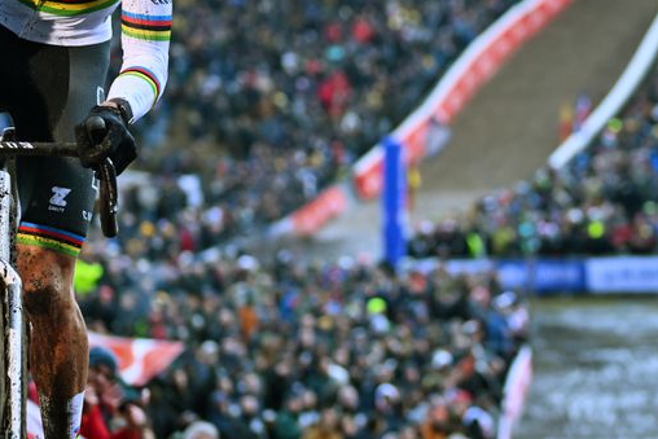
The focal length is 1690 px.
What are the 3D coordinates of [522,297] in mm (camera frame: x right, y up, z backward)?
(3258, -1309, -28311)

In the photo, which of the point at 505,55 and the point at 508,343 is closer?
the point at 508,343

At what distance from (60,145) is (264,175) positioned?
28392 millimetres

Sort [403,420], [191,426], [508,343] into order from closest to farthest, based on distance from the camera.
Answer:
[191,426] → [403,420] → [508,343]

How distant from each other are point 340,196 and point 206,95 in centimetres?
422

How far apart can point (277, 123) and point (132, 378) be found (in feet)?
80.0

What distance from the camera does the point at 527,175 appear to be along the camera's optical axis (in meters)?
37.0

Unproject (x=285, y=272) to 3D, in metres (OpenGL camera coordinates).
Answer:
(-0.66, -0.81, -25.94)

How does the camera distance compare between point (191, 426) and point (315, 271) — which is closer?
point (191, 426)

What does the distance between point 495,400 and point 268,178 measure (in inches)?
560

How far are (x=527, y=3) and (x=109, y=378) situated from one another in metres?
35.4

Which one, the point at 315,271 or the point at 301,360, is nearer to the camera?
the point at 301,360

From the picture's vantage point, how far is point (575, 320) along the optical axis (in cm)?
2859

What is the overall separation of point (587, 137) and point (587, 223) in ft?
22.0

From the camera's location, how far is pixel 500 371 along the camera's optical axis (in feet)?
69.9

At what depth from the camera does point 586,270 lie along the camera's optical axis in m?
30.3

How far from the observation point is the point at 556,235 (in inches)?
1200

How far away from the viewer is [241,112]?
37031 mm

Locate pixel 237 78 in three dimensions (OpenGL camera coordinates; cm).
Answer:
(-203, 316, -3791)

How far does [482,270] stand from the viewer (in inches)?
1133

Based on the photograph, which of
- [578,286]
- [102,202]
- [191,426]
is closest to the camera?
[102,202]

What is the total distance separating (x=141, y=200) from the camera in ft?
103

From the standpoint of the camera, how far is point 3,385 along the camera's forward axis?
17.1 ft
